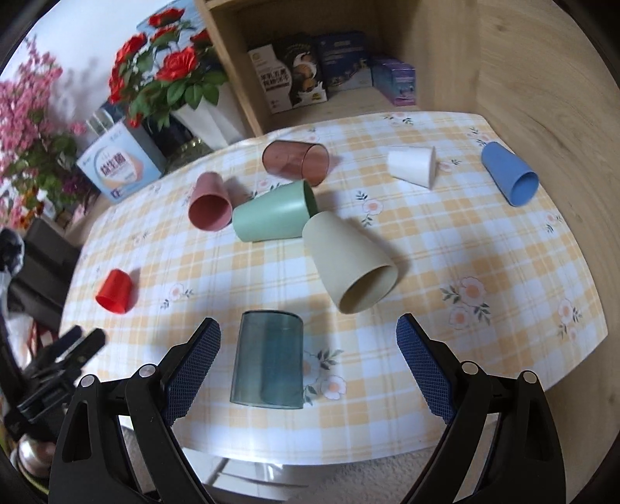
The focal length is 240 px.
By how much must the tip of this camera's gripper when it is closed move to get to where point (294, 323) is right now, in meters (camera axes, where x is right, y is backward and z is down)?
(-0.012, -0.094, 0.026)

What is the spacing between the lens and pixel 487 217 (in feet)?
0.908

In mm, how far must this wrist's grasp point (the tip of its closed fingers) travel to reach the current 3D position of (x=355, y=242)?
126

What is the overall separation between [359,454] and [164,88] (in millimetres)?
631

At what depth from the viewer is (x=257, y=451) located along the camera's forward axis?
0.198 m

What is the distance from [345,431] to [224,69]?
1.941ft

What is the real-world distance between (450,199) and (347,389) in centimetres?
29.9

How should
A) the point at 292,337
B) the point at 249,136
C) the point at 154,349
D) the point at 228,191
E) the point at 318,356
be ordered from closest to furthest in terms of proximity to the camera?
1. the point at 292,337
2. the point at 318,356
3. the point at 154,349
4. the point at 228,191
5. the point at 249,136

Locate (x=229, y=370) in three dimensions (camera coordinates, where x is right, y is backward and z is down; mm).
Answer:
(-93, -257, 136)

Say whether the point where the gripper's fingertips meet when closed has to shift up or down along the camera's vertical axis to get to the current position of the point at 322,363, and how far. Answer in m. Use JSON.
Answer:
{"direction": "down", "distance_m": 0.077}

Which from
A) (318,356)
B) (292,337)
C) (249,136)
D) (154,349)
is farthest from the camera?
(249,136)

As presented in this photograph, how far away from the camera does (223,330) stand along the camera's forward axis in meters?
0.286

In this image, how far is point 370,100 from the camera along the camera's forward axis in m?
0.565

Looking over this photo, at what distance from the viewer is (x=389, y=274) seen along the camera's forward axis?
0.245 m

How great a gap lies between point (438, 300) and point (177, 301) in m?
0.359

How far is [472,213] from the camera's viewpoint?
0.940 feet

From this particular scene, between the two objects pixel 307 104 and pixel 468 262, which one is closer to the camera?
pixel 468 262

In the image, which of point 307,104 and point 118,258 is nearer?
point 118,258

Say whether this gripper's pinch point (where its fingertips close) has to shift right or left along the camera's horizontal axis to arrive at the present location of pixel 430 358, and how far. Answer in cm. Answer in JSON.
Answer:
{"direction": "right", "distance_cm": 4.6}

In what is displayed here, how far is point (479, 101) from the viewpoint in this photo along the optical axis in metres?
0.377

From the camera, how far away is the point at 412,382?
0.674 ft

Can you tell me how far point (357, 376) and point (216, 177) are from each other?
0.377 metres

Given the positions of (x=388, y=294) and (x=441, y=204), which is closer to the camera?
(x=388, y=294)

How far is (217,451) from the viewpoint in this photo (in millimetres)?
202

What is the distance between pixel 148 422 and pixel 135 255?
493 millimetres

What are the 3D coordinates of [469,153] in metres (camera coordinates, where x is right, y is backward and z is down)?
(0.315, -0.350, -0.201)

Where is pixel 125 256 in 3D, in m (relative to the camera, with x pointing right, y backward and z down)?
(-0.408, -0.430, -0.004)
